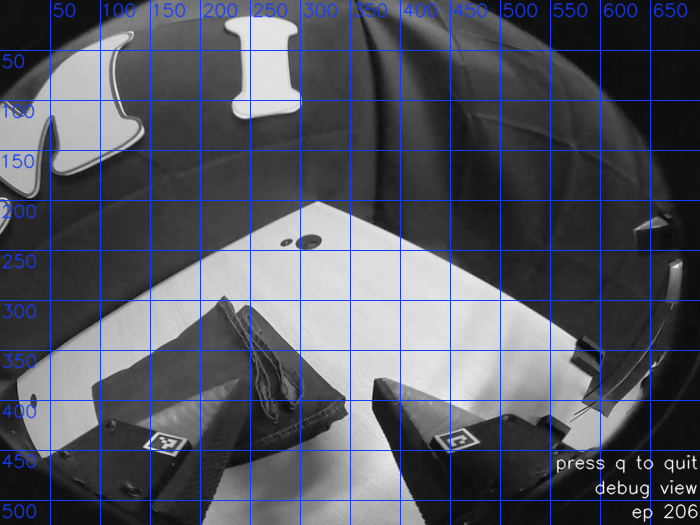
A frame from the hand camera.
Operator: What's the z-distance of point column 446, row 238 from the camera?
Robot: 27.5 inches
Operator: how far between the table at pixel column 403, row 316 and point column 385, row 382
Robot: 11.3 inches
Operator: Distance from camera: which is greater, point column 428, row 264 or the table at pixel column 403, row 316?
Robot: point column 428, row 264
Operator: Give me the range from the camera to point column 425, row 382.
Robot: 11.6 inches
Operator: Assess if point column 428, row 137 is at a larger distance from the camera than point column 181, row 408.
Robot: yep
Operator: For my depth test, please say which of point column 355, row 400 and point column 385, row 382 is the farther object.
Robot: point column 355, row 400
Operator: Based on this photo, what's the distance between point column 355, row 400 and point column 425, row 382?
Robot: 3.9 inches
